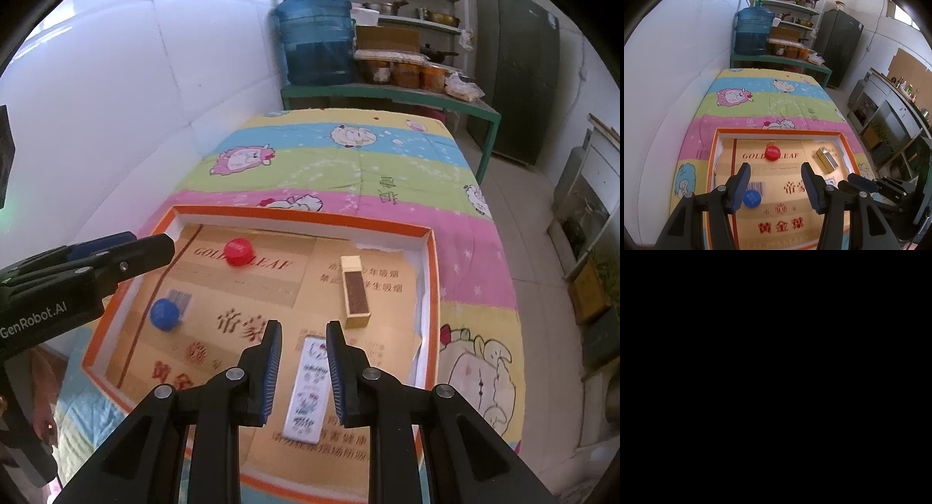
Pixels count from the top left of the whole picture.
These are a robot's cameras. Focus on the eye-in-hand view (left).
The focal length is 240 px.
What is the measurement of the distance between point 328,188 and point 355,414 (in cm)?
28.1

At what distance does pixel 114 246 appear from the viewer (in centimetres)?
9.3

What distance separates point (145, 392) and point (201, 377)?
2.62 inches

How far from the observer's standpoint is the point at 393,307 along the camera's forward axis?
0.624ft

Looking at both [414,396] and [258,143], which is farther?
[258,143]

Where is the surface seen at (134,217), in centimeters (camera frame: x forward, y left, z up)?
(30.5, 27.7, 5.9)

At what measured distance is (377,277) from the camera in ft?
0.69

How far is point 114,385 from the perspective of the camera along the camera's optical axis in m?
0.15

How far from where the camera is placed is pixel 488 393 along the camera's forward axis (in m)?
0.13

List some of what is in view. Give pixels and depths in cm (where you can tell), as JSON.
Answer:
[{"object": "flat white patterned box", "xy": [306, 388], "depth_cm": 14.6}, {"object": "blue cap", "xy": [164, 314], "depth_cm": 18.8}, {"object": "orange-rimmed tray", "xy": [302, 217], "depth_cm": 23.7}, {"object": "red cap", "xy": [238, 252], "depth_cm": 23.2}, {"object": "dark window", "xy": [355, 291]}]

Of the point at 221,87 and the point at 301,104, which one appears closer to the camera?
the point at 221,87

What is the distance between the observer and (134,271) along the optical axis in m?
0.10

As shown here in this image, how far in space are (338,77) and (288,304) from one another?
2.746ft

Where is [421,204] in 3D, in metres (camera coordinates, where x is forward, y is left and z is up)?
(0.276, -0.139, 0.061)

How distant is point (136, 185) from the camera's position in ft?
0.98

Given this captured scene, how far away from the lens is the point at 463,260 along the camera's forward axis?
0.711ft

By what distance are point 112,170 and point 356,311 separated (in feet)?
1.22

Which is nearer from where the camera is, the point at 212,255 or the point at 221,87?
the point at 212,255
